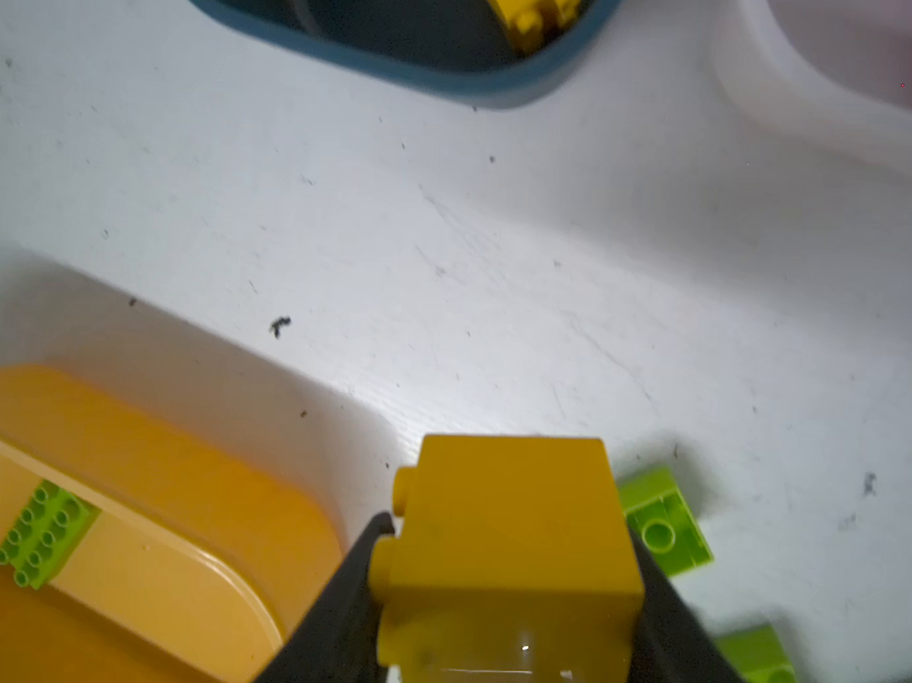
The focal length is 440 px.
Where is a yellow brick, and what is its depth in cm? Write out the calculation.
Position in the image: (505, 585)
Edge pixels: (371, 559), (635, 559)
Span in the image = 635 - 371 = 264 px
Physical span: about 4.4 cm
Depth = focal length * physical span / span in the image = 440 * 4.4 / 264 = 7.3 cm
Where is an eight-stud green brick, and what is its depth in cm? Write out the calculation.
Position in the image: (57, 516)
Edge pixels: (16, 520), (69, 554)
Span in the image = sqrt((69 - 16)^2 + (554 - 520)^2) = 63 px
Physical span: about 3.4 cm
Depth = focal length * physical span / span in the image = 440 * 3.4 / 63 = 23.7 cm
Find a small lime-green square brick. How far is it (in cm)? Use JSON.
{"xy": [654, 508], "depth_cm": 18.5}
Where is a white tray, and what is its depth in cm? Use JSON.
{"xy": [839, 16], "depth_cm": 17.3}
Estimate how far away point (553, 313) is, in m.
0.201
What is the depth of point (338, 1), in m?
0.198
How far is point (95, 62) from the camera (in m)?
0.220
